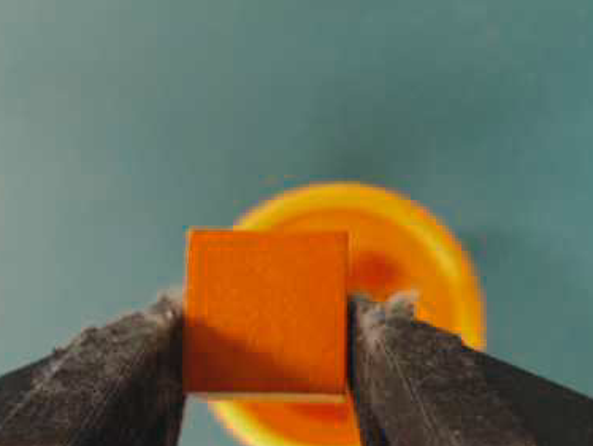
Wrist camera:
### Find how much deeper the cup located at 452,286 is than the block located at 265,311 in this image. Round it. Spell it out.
Six centimetres.

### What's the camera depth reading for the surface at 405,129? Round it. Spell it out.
Twenty-seven centimetres.

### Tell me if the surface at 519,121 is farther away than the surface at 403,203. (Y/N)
Y.

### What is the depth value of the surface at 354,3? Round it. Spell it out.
Twenty-eight centimetres.

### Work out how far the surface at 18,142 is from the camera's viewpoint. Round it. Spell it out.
Twenty-eight centimetres.

